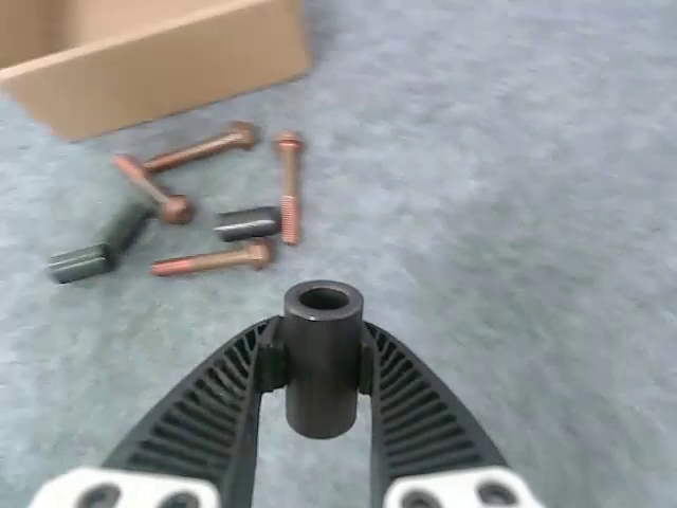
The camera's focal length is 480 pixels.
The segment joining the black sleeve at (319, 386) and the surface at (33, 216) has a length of 291 mm.
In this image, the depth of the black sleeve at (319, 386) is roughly 123 mm.
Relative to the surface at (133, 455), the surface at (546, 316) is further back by 180 mm.
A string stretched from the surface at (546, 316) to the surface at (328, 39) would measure 241 mm.
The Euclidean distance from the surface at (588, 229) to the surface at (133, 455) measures 265 mm.
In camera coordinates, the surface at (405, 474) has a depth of 82 mm.
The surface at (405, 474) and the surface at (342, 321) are 43 mm apart.
